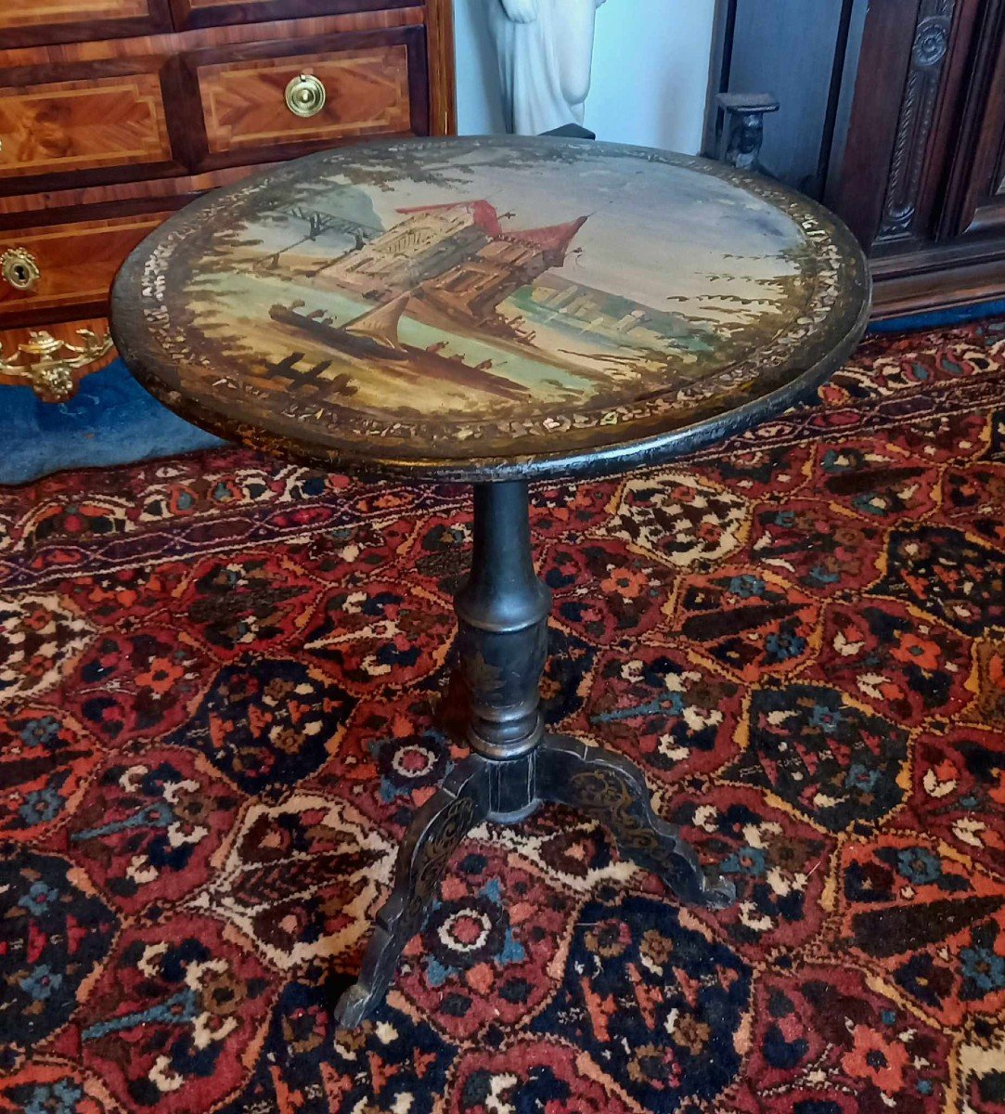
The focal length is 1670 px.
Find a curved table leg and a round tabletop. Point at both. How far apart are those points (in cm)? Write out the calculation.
Curved table leg: pixel (416, 881), depth ≈ 155.5 cm
Round tabletop: pixel (490, 304), depth ≈ 140.4 cm
Difference across the image ≈ 51.8 cm
Depth difference = 155.5 - 140.4 = 15.1 cm
Distance = √(difference across the image² + depth difference²) = √(51.8² + 15.1²) = 54.0 cm
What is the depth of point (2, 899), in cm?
167.6
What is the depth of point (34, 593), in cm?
208.7
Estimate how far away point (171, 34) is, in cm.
207.1
